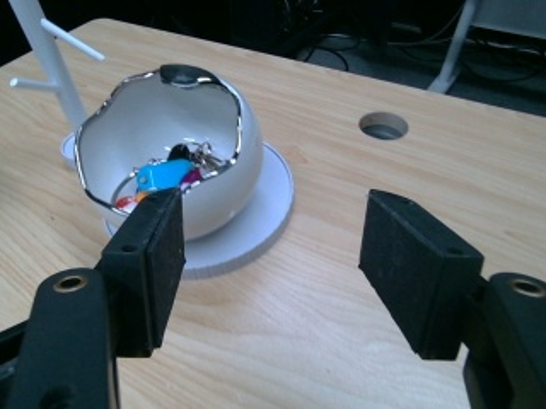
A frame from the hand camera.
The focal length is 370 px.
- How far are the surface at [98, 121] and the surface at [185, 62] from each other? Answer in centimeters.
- 26.6 cm.
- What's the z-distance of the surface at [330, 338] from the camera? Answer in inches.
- 9.8 in.
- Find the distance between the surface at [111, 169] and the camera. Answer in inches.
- 11.4 in.
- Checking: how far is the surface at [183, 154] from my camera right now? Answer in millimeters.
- 293 mm.
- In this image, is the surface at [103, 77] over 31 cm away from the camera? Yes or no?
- Yes.
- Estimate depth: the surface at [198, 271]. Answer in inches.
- 10.8 in.
